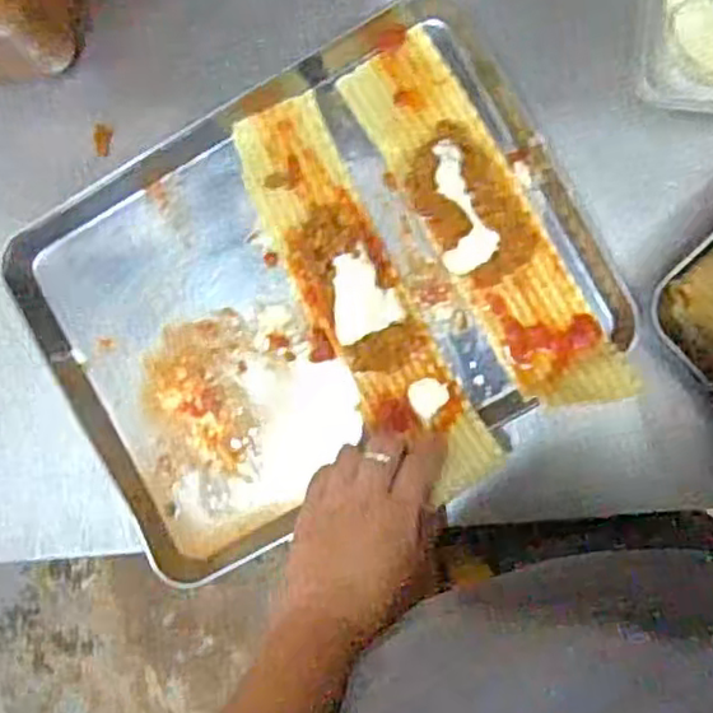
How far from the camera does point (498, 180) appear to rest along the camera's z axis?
0.595 m

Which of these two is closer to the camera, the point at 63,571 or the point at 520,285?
the point at 520,285

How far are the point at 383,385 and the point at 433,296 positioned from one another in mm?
76

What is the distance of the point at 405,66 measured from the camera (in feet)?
2.006

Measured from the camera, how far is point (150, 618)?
1.396 m

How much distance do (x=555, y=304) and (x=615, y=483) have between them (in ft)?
0.452

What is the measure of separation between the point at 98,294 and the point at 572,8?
42.9 cm

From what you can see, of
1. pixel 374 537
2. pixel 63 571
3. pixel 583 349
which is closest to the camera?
pixel 374 537

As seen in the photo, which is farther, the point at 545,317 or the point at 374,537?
the point at 545,317

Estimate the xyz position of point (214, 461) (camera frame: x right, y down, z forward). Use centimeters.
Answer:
(-11.0, 8.2, 64.0)

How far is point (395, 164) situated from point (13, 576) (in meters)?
1.199

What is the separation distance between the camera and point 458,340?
0.616 meters

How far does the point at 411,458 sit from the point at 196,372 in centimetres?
18.6

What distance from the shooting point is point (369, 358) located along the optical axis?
0.605 m

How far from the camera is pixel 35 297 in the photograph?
64.0 cm

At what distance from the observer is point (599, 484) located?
1.997ft

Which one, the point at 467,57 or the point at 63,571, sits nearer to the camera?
the point at 467,57

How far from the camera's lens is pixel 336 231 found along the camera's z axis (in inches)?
23.63

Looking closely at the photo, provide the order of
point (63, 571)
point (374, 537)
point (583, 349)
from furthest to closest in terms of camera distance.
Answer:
1. point (63, 571)
2. point (583, 349)
3. point (374, 537)

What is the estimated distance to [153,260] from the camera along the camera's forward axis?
65.4 cm

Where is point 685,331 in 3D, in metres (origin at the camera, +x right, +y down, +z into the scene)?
(0.230, -0.017, 0.579)

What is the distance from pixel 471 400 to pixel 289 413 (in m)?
0.142

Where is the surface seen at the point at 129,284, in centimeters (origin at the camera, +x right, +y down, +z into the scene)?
(-18.0, -5.7, 65.3)
